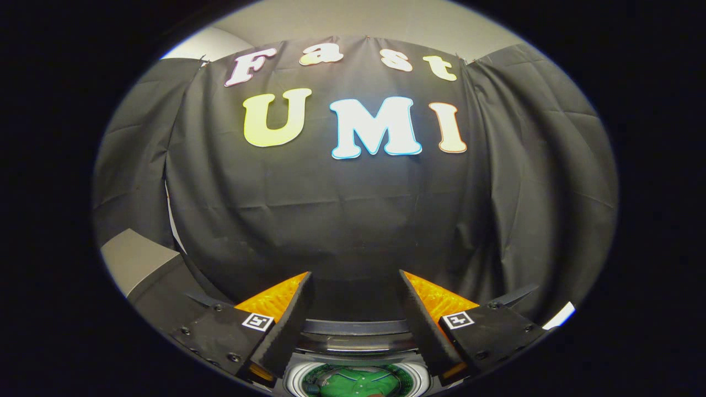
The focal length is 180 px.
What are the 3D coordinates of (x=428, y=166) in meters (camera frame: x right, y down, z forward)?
(0.317, -0.199, 0.731)

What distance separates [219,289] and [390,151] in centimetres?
120.1

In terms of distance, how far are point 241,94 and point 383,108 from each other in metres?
0.71

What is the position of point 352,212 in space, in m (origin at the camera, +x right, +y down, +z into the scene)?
(-0.018, 0.030, 0.739)

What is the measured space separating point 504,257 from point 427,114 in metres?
0.81

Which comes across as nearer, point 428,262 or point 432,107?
point 432,107

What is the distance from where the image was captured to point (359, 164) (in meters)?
0.72

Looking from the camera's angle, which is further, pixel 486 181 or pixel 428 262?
pixel 428 262

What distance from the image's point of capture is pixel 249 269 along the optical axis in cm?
71.5

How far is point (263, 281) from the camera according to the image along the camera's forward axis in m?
0.73

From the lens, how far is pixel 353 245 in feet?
2.48

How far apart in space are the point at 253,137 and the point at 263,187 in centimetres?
26.7

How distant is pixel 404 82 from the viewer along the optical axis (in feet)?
2.13

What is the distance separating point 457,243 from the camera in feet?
2.65

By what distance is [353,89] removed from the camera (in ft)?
2.14

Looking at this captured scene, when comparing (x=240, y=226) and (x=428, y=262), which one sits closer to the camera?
(x=240, y=226)

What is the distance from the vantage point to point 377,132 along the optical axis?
2.275ft

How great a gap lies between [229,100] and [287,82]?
31.2cm

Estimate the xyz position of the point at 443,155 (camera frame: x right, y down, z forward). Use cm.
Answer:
(39.7, -26.4, 72.5)

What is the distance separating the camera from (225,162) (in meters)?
0.63

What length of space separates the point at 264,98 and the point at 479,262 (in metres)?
1.39
